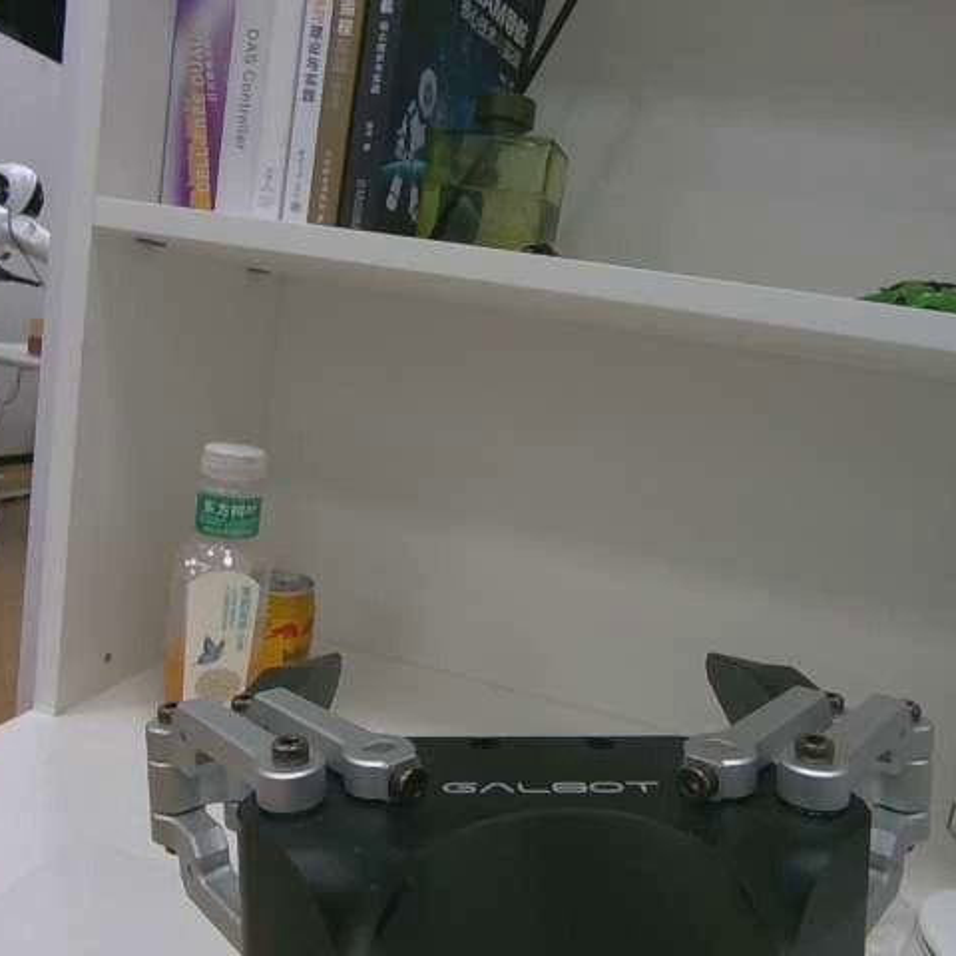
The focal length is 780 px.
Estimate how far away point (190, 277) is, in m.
0.578
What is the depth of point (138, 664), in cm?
61.3
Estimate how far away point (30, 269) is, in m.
3.431
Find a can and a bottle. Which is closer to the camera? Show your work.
Can: at (289, 606), depth ≈ 58.9 cm
Bottle: at (218, 568), depth ≈ 49.8 cm
Comparison: 49.8 < 58.9
Closer: bottle
